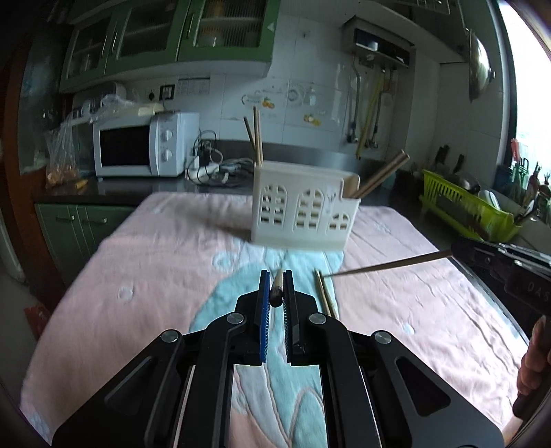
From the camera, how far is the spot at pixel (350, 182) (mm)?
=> 390 millimeters
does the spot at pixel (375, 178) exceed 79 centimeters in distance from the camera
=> no
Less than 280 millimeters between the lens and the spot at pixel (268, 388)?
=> yes
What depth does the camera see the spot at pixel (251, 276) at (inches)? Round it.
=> 12 inches
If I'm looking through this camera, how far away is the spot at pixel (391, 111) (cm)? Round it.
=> 101 centimeters
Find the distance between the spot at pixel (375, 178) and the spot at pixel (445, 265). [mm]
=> 294 millimeters
